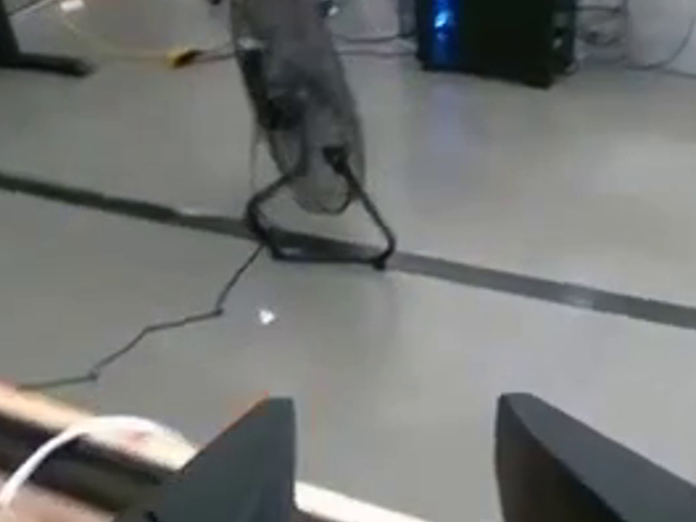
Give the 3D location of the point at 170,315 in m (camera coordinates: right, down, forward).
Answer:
(-0.381, 0.116, 1.809)

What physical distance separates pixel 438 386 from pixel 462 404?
6.4cm

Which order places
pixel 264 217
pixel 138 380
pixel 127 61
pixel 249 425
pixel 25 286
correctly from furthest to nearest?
pixel 127 61, pixel 264 217, pixel 25 286, pixel 138 380, pixel 249 425

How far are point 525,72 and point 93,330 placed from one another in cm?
154.9

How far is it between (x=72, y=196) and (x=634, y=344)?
1461 mm

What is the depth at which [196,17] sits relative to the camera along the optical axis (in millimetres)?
3335

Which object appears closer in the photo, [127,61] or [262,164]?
[262,164]

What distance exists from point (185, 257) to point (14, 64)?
1.48 m

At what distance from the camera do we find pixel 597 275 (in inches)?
72.35

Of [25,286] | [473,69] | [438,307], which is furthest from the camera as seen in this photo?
[473,69]

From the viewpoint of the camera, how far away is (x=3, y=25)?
297.4cm

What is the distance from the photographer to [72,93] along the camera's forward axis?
2819 millimetres

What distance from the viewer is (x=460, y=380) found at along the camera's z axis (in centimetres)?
160.9

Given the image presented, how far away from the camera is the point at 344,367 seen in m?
1.65

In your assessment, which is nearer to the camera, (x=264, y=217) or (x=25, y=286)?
(x=25, y=286)

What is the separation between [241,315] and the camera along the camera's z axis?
1.80 metres

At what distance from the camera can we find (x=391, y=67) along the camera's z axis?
2834mm

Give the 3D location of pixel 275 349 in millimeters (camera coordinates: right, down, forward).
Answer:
(-147, 177, 1706)

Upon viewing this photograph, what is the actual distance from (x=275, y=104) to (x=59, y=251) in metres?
0.65

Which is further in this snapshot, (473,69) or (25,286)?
(473,69)

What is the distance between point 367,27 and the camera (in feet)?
10.20

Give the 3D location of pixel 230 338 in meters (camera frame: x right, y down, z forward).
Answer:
(-0.242, 0.160, 1.743)

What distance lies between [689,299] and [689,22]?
1.48m
